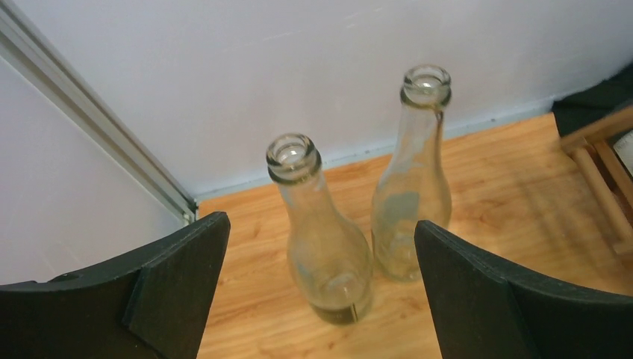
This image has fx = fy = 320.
what is distance of the surface at (205, 317) to the camera 12.6 centimeters
If you measured from the camera, would the surface at (34, 139) or the surface at (516, 260) be closer? The surface at (34, 139)
If you stretched a string from the surface at (198, 155) straight to the surface at (22, 80), how long would it be? 22.1 centimeters
How far away from the viewer does the surface at (22, 80) sit? 31.7 centimeters
How far apart are the surface at (516, 260) and the surface at (205, 317) in real space, point to point? 42.0 centimeters
From the camera's point of view, is the surface at (55, 98) more than 60 centimeters away? (Y/N) N
For this photo, is the surface at (198, 155) or the surface at (169, 264) closer to the camera? The surface at (169, 264)
What's the length of the vector from the surface at (34, 139) to the surface at (169, 264)? 33.0 centimeters
